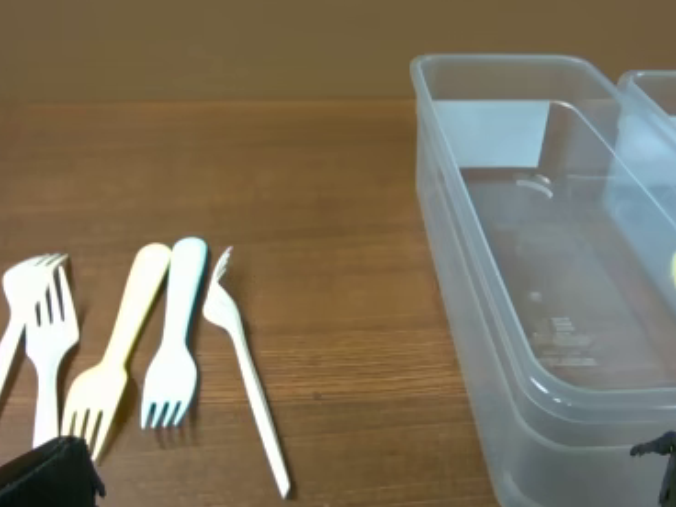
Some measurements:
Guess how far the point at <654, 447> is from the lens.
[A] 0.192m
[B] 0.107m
A
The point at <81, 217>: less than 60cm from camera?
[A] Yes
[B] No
A
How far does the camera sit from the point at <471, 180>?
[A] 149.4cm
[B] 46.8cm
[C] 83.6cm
B
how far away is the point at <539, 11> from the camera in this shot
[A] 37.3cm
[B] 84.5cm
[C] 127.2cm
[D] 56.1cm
D
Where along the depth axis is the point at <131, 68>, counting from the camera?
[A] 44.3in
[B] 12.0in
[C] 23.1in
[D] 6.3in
C
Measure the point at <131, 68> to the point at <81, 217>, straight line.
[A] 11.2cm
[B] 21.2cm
B
